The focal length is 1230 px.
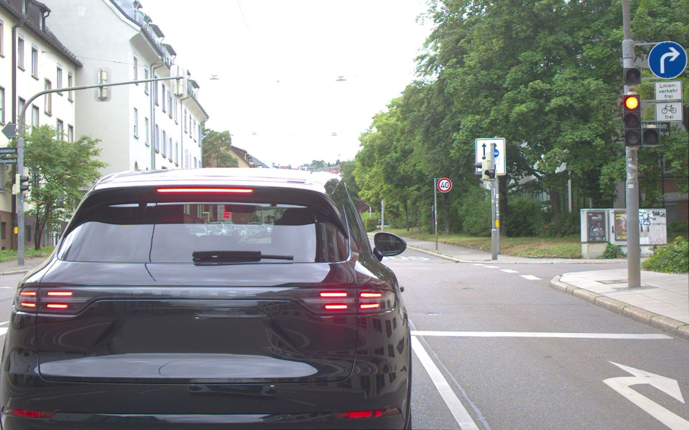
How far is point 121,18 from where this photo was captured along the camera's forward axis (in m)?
68.7

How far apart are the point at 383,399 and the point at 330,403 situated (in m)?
0.23

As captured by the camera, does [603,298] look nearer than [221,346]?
No

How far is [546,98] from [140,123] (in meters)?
29.7

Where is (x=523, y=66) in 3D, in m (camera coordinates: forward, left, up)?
(44.22, -6.50, 5.15)

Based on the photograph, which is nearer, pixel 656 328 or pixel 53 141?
pixel 656 328

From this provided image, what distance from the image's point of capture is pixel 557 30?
42.4m

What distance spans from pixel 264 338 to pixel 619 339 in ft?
30.4

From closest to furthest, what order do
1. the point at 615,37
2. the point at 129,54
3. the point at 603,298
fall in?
the point at 603,298 < the point at 615,37 < the point at 129,54

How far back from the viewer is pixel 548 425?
8367 millimetres

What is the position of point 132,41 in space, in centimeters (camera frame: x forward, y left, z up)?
(6863, 1172, 941)

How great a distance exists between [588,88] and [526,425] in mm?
33181

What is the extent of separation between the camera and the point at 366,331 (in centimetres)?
534

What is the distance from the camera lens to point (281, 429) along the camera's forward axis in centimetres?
527

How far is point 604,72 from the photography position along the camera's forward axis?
41745mm

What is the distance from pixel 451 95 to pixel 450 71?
3.61 ft

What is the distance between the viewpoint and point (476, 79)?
146ft

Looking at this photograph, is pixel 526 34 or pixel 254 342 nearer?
pixel 254 342

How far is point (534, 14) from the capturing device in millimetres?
42103

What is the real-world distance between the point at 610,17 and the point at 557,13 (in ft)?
13.0

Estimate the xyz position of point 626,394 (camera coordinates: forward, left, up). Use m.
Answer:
(9.84, -2.28, -1.46)

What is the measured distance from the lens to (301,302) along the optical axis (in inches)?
211

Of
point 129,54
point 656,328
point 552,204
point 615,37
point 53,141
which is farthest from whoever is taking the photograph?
point 129,54
